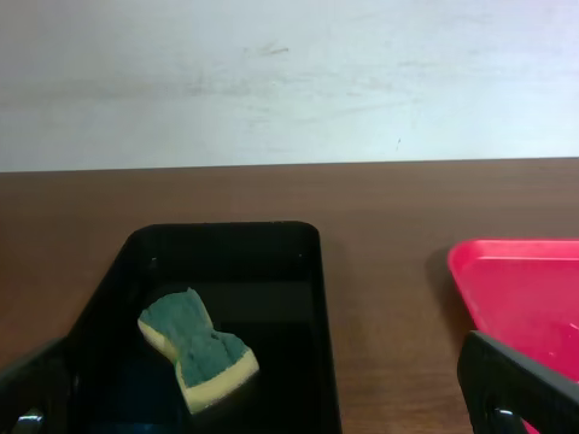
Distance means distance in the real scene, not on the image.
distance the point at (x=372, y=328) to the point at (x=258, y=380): 10.3 cm
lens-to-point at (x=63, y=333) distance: 32.4 cm
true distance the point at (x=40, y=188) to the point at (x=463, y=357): 64.6 cm
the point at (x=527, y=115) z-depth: 58.1 cm
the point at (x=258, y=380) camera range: 28.1 cm
